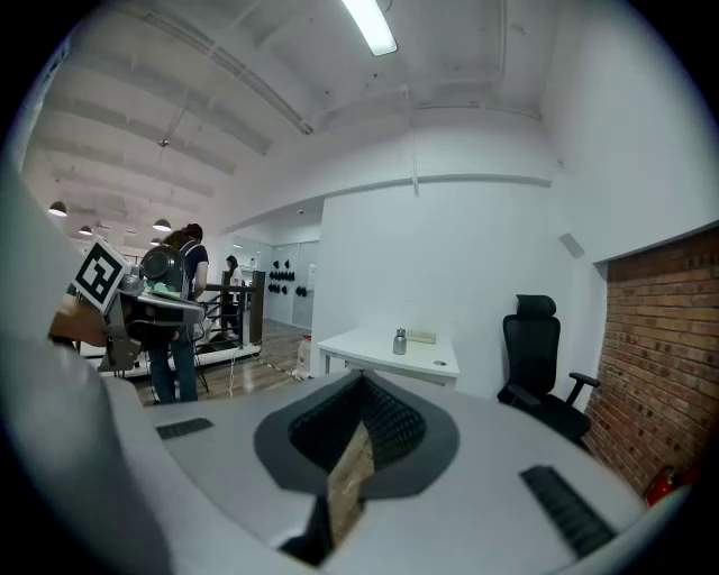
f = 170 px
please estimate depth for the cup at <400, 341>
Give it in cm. Around 93.5 centimetres
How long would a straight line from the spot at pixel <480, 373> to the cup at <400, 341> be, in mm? Around 829 millimetres
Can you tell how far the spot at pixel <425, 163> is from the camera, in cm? Around 135.4 centimetres
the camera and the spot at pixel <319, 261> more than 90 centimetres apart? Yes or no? Yes
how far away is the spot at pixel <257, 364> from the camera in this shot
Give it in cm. Around 208.7 centimetres
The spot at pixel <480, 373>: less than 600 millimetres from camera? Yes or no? No
